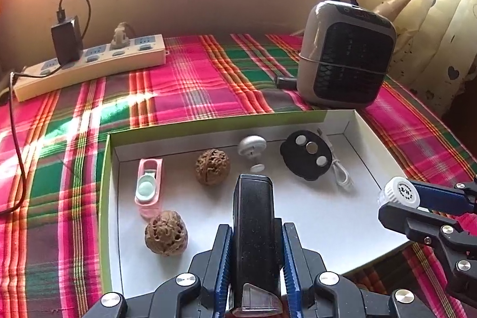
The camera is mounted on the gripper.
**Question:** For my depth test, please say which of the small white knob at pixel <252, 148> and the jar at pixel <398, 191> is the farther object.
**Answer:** The small white knob

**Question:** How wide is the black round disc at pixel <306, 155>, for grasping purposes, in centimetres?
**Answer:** 4.2 cm

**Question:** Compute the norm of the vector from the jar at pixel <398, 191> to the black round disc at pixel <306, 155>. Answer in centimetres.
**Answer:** 9.2 cm

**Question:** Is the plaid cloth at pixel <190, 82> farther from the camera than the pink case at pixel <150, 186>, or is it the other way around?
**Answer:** The plaid cloth

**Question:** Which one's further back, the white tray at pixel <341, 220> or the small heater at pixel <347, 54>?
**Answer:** The small heater

